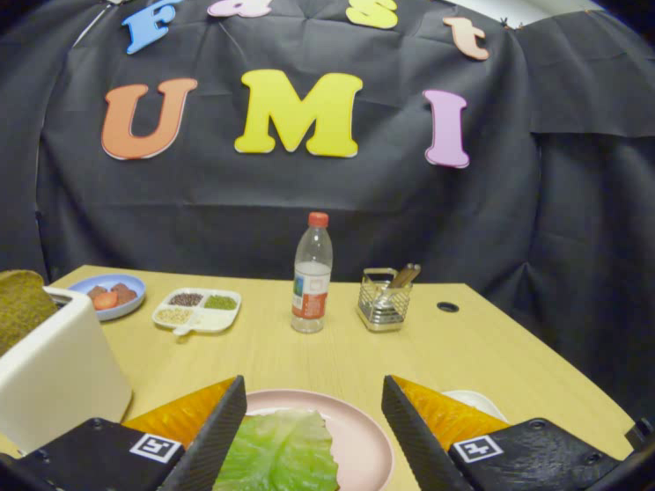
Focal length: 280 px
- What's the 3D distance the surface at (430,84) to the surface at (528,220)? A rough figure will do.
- I get 66 cm.
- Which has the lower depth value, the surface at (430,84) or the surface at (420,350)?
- It looks like the surface at (420,350) is nearer.
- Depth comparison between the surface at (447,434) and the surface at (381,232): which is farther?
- The surface at (381,232) is more distant.
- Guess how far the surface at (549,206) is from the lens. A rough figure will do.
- Roughly 78 cm from the viewpoint.
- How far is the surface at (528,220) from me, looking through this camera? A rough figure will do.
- It's 86 cm away.
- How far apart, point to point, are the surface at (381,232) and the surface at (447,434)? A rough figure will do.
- Estimated: 82 cm.
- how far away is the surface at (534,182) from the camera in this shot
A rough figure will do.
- Roughly 82 cm from the viewpoint.
